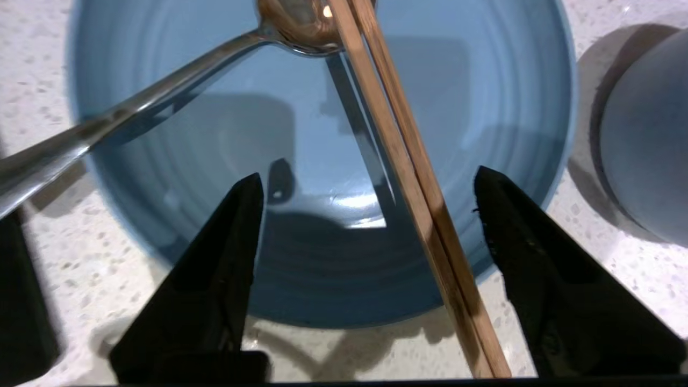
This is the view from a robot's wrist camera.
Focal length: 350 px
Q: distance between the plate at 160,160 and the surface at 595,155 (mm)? about 213 millimetres
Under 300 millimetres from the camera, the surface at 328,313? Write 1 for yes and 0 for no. 1
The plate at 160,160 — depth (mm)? about 146 millimetres
